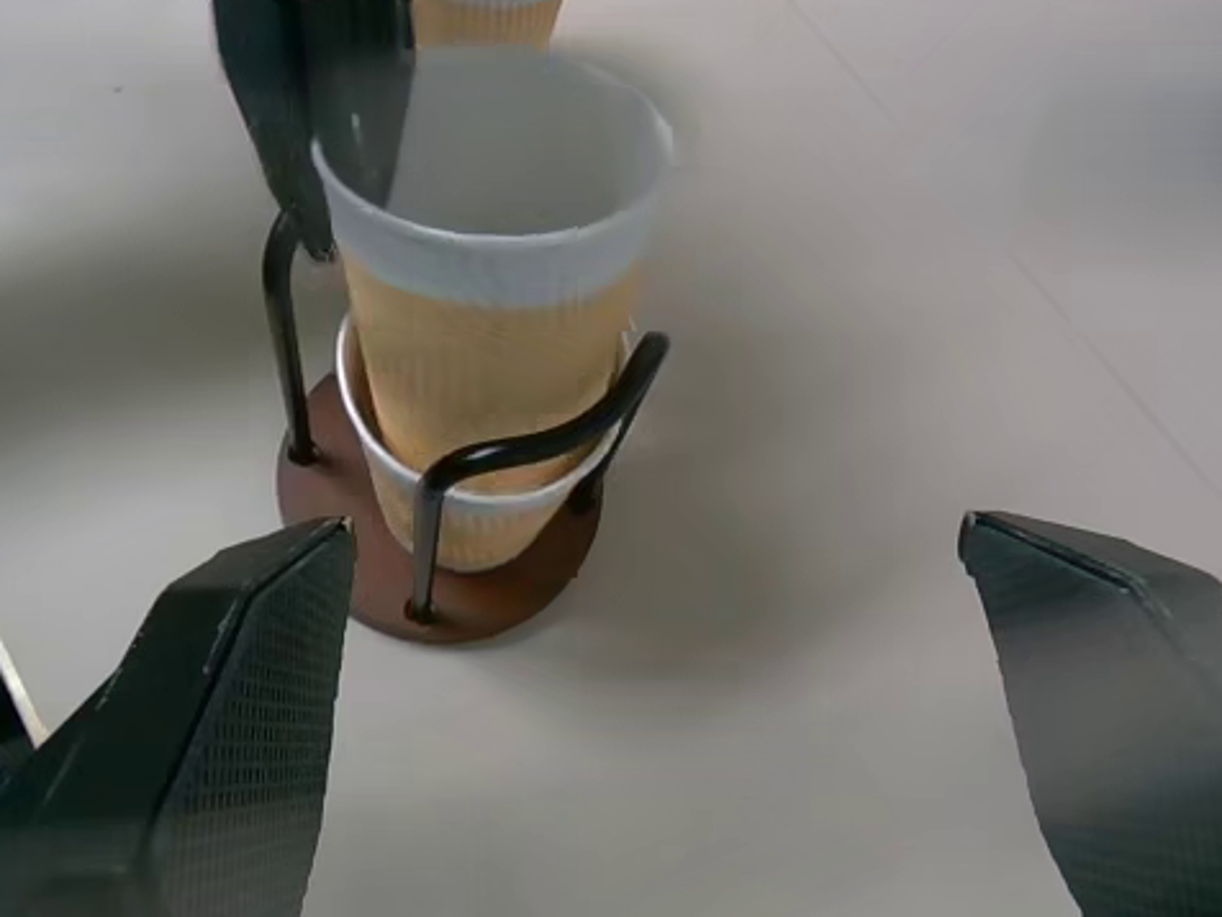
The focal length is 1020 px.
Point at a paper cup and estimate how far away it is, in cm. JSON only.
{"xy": [494, 273], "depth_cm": 18.0}
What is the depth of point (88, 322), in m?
0.330
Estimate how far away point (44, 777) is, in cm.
6.2
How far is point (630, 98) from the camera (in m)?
0.196
